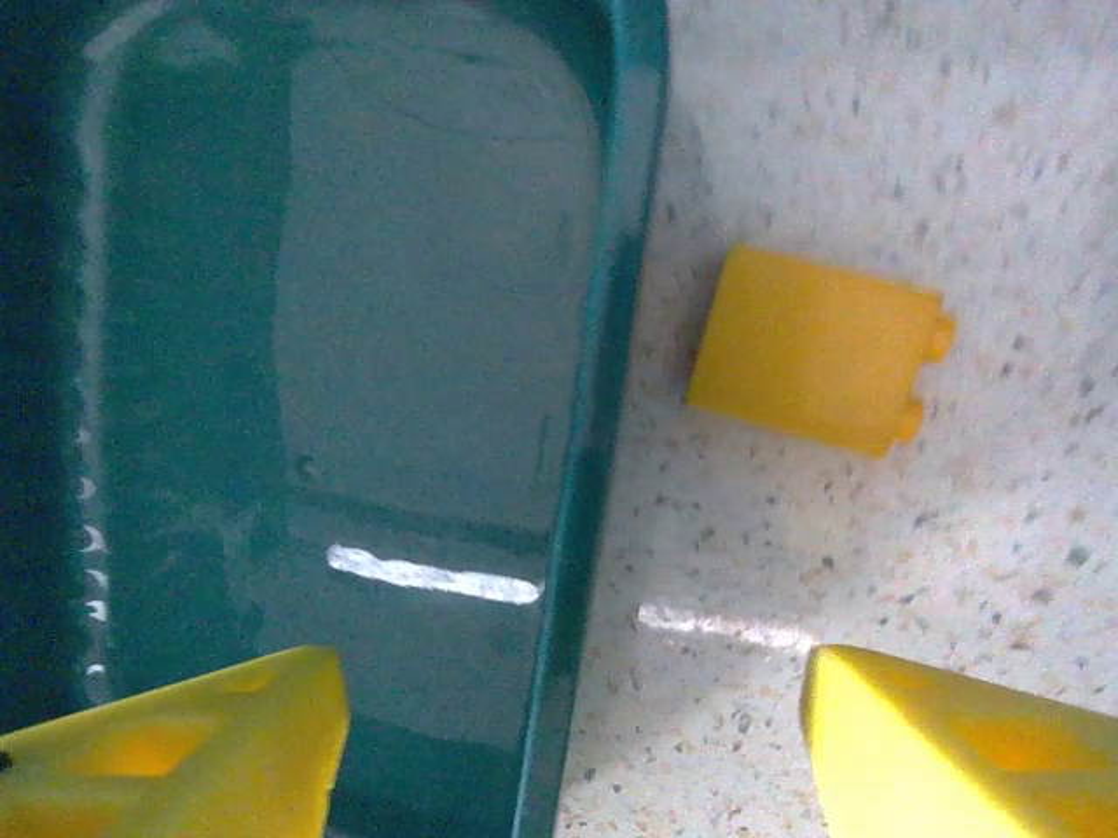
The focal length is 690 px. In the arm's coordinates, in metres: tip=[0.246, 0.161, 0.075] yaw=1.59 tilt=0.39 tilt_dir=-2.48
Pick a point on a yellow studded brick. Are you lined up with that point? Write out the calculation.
Yellow studded brick: at (813, 350)
Spot straight below the gripper: (638, 536)
Offset right in the picture: about 0.034 m
Offset up in the picture: about 0.042 m
Picture right, in the arm's axes = (cos(yaw), sin(yaw)) = (cos(1.59), sin(1.59)) = (-0.019, 1.000)
Picture up, in the arm's axes = (-sin(yaw), cos(yaw)) = (-1.000, -0.019)
Move = offset right * picture right + offset up * picture up = 0.034 * (-0.019, 1.000) + 0.042 * (-1.000, -0.019) = (-0.043, 0.033) m
Goal = tip + move = (0.246, 0.161) + (-0.043, 0.033) = (0.203, 0.194) m
Distance to move = sqrt((-0.043)^2 + 0.033^2) = 0.054 m
Lined up (within 0.02 m)? 0.054 >= 0.02, so no
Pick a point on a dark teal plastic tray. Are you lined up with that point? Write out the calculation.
Dark teal plastic tray: at (350, 350)
Spot straight below the gripper: (638, 536)
Offset right in the picture: about -0.069 m
Offset up in the picture: about 0.042 m
Picture right, in the arm's axes = (cos(yaw), sin(yaw)) = (cos(1.59), sin(1.59)) = (-0.019, 1.000)
Picture up, in the arm's axes = (-sin(yaw), cos(yaw)) = (-1.000, -0.019)
Move = offset right * picture right + offset up * picture up = -0.069 * (-0.019, 1.000) + 0.042 * (-1.000, -0.019) = (-0.041, -0.070) m
Goal = tip + move = (0.246, 0.161) + (-0.041, -0.070) = (0.205, 0.091) m
Distance to move = sqrt((-0.041)^2 + (-0.070)^2) = 0.081 m
Lined up (within 0.02 m)? 0.081 >= 0.02, so no
